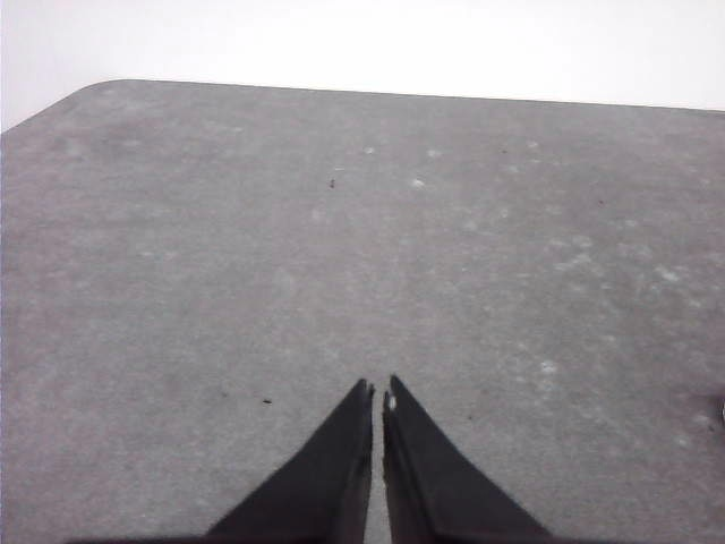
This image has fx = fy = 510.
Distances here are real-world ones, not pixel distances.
Measure how far the spot at [37, 347] and the spot at [421, 251] are from each other. 0.246 metres
How far does the camera sit from the spot at [421, 251]? 0.380 metres
what is distance of the spot at [224, 24] to the camera 0.645 metres
I'm trying to tell which is farther from the camera, the spot at [356, 470] or the spot at [664, 73]. the spot at [664, 73]
The spot at [356, 470] is how far from the spot at [591, 462]? 0.193 metres
How far is it from the spot at [224, 24] over to the spot at [664, 73]? 0.562 metres
Guess how far the spot at [37, 347] is from the lens. 0.282 metres
The spot at [591, 462] is how far from the camera? 0.238 metres
